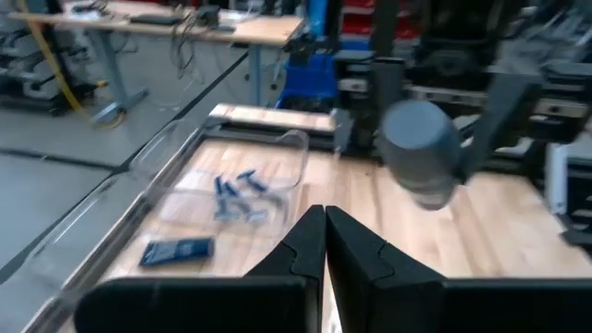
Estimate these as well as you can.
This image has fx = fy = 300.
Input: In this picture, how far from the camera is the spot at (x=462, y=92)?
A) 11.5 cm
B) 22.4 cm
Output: B
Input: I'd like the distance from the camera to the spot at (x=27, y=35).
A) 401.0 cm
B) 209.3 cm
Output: B
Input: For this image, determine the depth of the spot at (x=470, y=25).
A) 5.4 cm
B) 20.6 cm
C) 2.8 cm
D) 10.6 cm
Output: B
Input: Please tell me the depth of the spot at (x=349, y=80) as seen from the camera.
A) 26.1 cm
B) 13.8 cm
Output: A
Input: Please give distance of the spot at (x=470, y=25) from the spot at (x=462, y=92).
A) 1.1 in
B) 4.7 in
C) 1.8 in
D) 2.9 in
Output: C
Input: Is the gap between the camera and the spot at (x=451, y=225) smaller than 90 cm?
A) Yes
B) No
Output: A
